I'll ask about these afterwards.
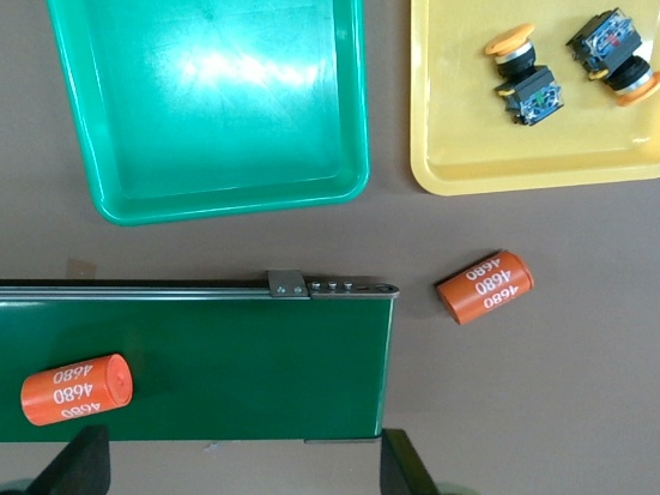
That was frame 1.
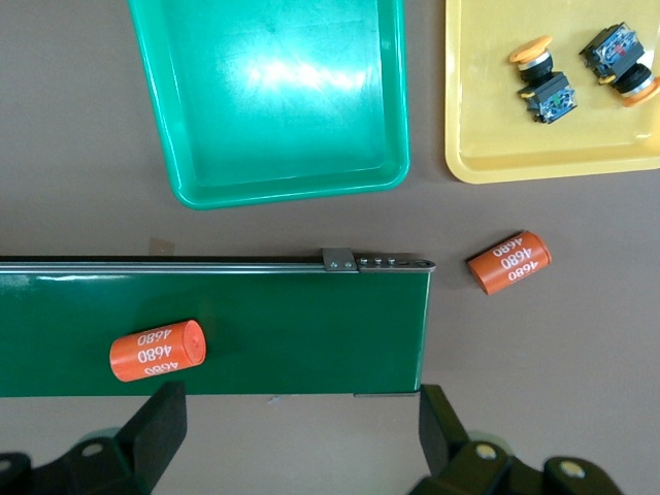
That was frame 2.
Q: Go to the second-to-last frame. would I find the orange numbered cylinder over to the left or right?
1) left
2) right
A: 1
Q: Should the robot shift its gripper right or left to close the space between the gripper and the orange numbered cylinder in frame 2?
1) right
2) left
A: 2
